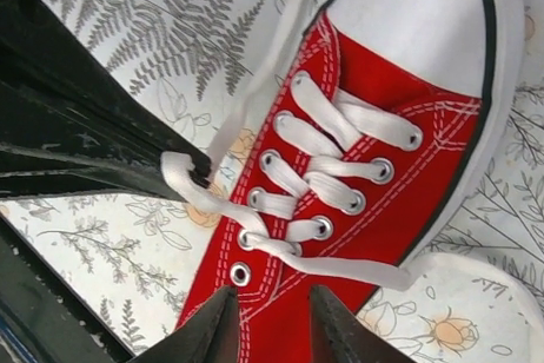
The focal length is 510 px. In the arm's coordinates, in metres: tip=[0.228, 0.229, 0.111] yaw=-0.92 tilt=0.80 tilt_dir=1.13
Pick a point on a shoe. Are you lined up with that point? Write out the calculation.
Shoe: pixel (379, 133)
Going straight down, the gripper lands at: (335, 254)
Gap right in the picture ≈ 0.015 m
Gap up in the picture ≈ 0.046 m
Picture right, in the arm's axes = (cos(yaw), sin(yaw)) = (cos(-0.92), sin(-0.92)) = (0.606, -0.796)
Picture up, in the arm's axes = (-sin(yaw), cos(yaw)) = (0.796, 0.606)
Move = gap right · picture right + gap up · picture up = 0.015 · (0.606, -0.796) + 0.046 · (0.796, 0.606) = (0.046, 0.016) m
Goal = tip + move = (0.228, 0.229) + (0.046, 0.016) = (0.274, 0.245) m
Length of the move = √(0.046² + 0.016²) = 0.049 m
Lined up (within 0.02 m)? 0.049 ≥ 0.02, so no
